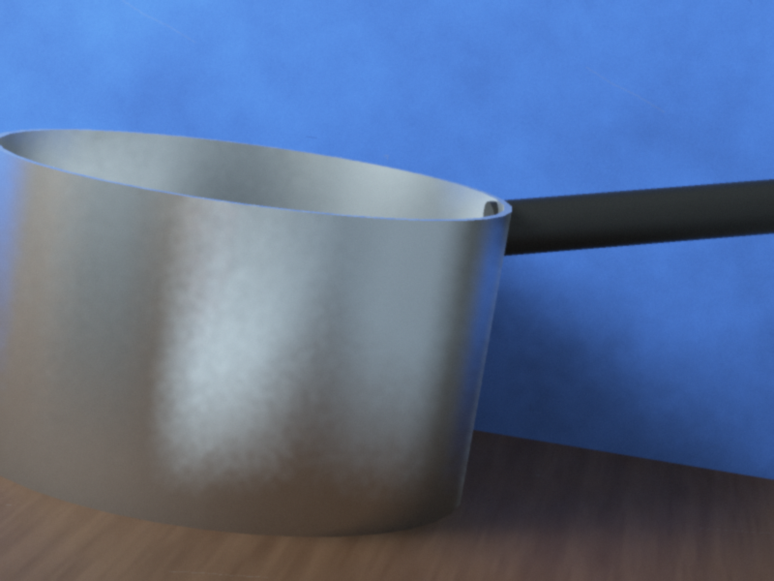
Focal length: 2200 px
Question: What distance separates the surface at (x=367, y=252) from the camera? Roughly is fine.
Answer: 30 in

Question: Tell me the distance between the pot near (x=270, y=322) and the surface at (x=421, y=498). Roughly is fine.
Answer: 4 in

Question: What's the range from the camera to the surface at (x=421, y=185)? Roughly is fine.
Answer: 36 in

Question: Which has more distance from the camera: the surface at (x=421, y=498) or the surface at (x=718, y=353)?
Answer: the surface at (x=718, y=353)

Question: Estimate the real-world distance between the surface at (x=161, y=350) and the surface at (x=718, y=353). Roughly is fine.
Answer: 12 in

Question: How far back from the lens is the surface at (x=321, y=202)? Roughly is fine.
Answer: 37 in

